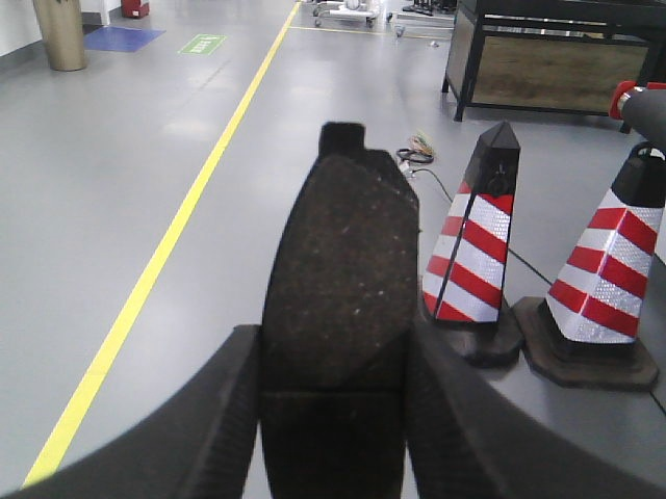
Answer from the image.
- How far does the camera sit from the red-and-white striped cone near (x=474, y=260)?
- 141.0 cm
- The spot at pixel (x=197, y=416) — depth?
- 8.5 cm
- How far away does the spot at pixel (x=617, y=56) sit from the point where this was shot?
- 302.6 cm
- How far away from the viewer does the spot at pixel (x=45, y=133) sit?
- 268.0 cm
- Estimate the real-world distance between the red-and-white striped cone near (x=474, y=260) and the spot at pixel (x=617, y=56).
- 233.9 cm
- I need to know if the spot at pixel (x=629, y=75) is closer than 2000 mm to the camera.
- no
